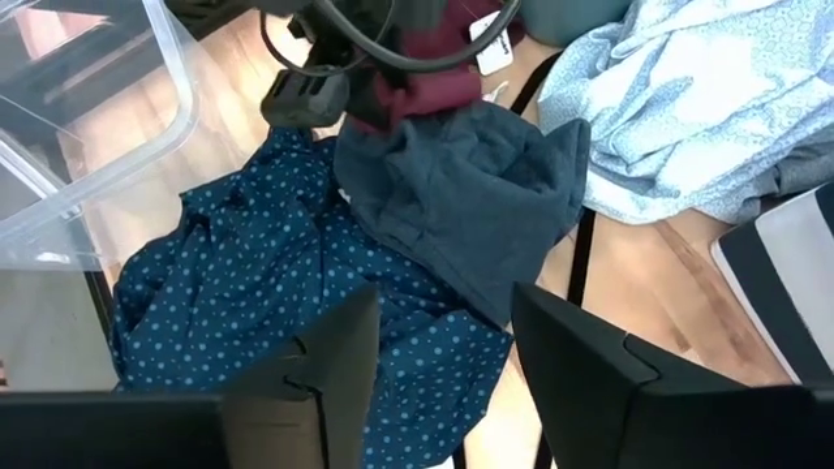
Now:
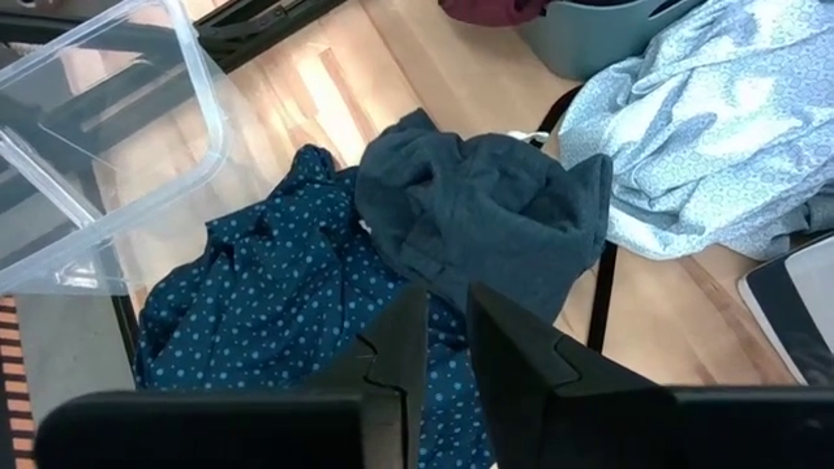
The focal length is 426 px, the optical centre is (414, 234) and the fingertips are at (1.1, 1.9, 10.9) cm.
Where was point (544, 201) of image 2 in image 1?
[522, 166]
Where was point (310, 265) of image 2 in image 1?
[288, 234]
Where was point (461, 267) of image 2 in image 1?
[440, 233]
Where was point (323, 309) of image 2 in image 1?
[302, 278]
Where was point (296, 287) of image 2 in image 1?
[274, 256]
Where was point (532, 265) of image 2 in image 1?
[510, 229]
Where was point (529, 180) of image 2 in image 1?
[508, 146]
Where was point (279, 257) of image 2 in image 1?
[256, 227]
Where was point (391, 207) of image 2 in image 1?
[370, 176]
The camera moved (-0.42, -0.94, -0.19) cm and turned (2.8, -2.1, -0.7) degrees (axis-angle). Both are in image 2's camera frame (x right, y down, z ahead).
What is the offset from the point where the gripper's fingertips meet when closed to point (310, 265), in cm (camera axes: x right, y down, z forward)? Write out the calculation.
Match in image 1: (288, 234)
Lens distortion: small
Without the rotation = (288, 234) rotated by (-2.8, 2.1, 0.7) degrees = (305, 253)
Disparity in y = 253 - 265 = -12 px
Pixels from centre = 253 - 234 = 19 px
Depth = (focal length · move down - pixels from centre · move ahead) / disparity = (426 · (-0.94) - 19 · (-0.19)) / (-12) = (-400.44 - (-3.61)) / (-12) = -396.83 / (-12) = 33.1 cm
Right of the camera = (x - centre x) · depth / focal length = (310 - 414) · 33.1 / 426 = -8.1 cm
Down from the camera = (y - centre y) · depth / focal length = (265 - 234) · 33.1 / 426 = 2.4 cm
From the fingertips = (right, down, depth) - fingertips = (-8.1, 2.4, 33.1) - (1.1, 1.9, 10.9) = (-9.2, 0.5, 22.2) cm
Between the fingers? no
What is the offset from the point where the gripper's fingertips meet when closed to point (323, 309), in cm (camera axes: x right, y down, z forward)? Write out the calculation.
Match in image 1: (302, 278)
Lens distortion: small
Without the rotation = (302, 278) rotated by (-2.8, 2.1, 0.7) degrees = (317, 297)
Disparity in y = 297 - 309 = -12 px
Pixels from centre = 297 - 234 = 63 px
Depth = (focal length · move down - pixels from centre · move ahead) / disparity = (426 · (-0.94) - 63 · (-0.19)) / (-12) = (-400.44 - (-11.97)) / (-12) = -388.47 / (-12) = 32.4 cm
Right of the camera = (x - centre x) · depth / focal length = (323 - 414) · 32.4 / 426 = -6.9 cm
Down from the camera = (y - centre y) · depth / focal length = (309 - 234) · 32.4 / 426 = 5.7 cm
From the fingertips = (right, down, depth) - fingertips = (-6.9, 5.7, 32.4) - (1.1, 1.9, 10.9) = (-8.0, 3.8, 21.5) cm
Between the fingers? no
